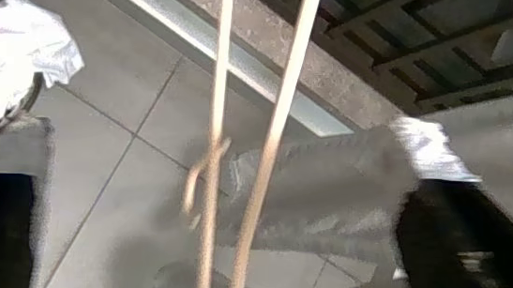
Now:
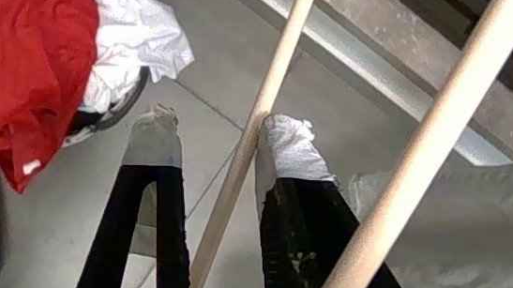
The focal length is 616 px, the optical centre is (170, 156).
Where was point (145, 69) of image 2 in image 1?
[39, 75]
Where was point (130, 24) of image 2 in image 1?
[21, 33]
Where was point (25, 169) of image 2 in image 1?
out of view
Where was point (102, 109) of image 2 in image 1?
out of view
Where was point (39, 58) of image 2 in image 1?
out of view
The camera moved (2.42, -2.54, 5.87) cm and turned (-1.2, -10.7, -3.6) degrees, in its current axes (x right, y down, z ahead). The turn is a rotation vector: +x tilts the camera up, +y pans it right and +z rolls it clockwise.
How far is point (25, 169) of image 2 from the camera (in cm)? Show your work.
Match in image 1: out of view, so can't triangulate
Depth: about 105.1 cm
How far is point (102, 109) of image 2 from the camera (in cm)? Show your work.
Match in image 1: out of view, so can't triangulate
Depth: about 104.6 cm
